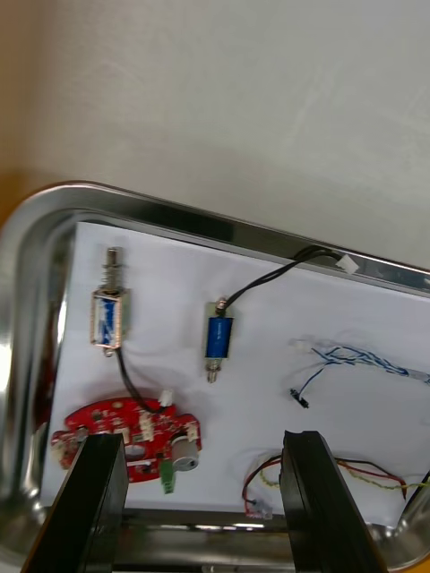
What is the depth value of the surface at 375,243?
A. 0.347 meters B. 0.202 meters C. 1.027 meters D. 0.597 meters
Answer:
B
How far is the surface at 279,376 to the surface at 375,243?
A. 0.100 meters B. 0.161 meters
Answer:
A
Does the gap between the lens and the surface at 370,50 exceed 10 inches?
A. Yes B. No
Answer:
B
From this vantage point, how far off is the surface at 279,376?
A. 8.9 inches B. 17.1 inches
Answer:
A
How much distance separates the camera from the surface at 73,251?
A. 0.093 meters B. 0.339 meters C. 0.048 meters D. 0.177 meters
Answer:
D
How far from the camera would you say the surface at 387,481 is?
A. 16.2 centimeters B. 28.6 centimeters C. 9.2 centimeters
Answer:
B
